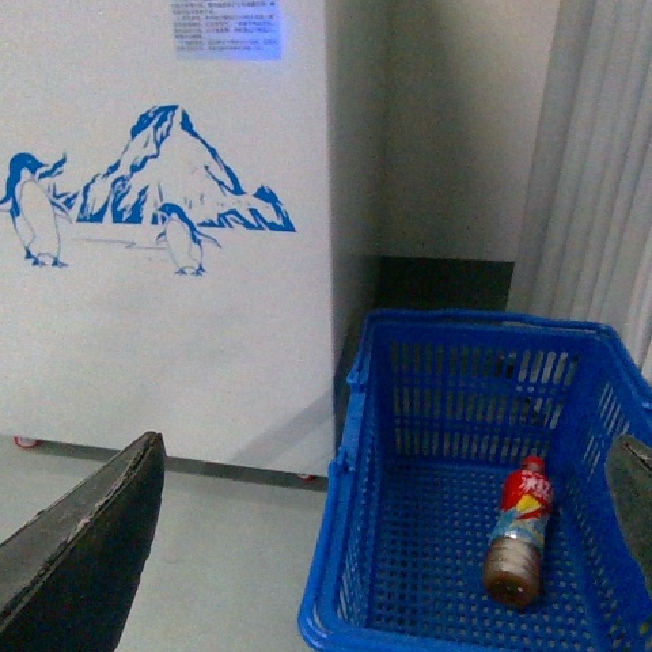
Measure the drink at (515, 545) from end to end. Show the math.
Physical span ≈ 19.4 cm
Edges: (507, 605), (529, 457)
Apparent span = √((529 - 507)² + (605 - 457)²) = 150 px
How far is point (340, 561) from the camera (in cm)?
41.6
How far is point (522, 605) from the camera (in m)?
0.610
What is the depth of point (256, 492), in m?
0.774
